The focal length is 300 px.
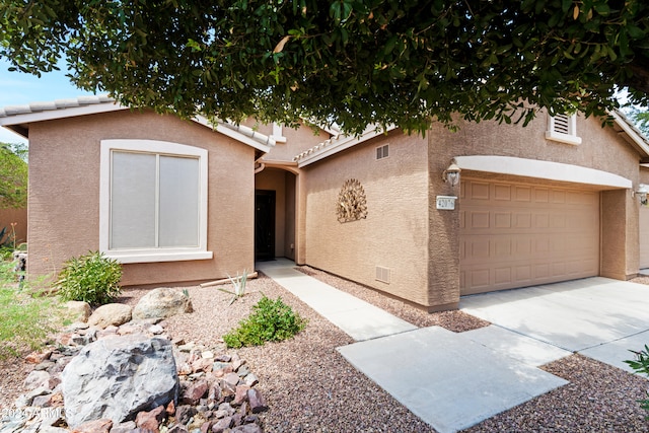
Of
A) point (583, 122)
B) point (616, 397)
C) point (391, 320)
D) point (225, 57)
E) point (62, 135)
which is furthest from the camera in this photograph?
point (583, 122)

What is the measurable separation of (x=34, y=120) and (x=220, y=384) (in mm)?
5916

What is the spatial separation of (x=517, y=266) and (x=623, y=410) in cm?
450

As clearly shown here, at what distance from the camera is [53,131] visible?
5.61m

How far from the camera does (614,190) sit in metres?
7.87

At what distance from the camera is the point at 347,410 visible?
252cm

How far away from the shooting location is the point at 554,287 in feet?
22.7

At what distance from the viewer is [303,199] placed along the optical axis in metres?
9.78

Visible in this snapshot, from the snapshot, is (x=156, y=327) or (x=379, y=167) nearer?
(x=156, y=327)

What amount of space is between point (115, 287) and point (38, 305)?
2128mm

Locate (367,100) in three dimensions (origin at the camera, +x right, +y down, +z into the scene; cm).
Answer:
(40, -106, 274)

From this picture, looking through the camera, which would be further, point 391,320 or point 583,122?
point 583,122

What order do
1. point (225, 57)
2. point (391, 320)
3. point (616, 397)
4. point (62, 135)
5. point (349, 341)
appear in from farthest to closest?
point (62, 135), point (391, 320), point (349, 341), point (616, 397), point (225, 57)

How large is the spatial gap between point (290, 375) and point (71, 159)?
233 inches

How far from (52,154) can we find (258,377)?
5851 millimetres

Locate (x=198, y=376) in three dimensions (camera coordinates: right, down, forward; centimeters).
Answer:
(-127, 161, 301)

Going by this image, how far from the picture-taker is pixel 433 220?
4949 millimetres

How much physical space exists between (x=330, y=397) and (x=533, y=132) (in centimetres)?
638

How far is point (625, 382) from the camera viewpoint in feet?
9.82

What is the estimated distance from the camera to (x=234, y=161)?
277 inches

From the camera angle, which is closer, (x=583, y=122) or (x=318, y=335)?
(x=318, y=335)

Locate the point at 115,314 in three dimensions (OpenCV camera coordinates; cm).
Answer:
(-304, 143, 434)

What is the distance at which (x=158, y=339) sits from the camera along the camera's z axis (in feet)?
9.05
